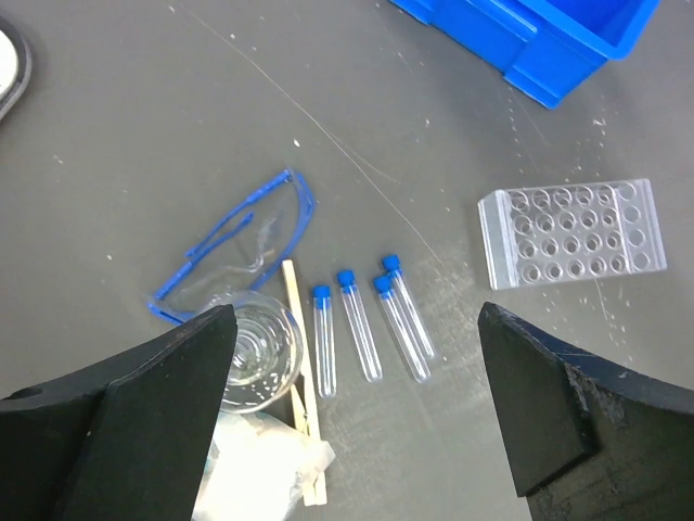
1. The blue bin at [548, 43] doesn't move. Which way, right or left, does the wooden stick at [319, 494] need to travel in the image to reach it?
right
2. Which way does the wooden stick at [319, 494] have to go in the picture to reach the blue bin at [548, 43]? Up or down?
up
3. Picture the gripper moving 10 centimetres forward the way it points: would its fingertips end up short of the blue bin at [548, 43]? Return a boolean.
True
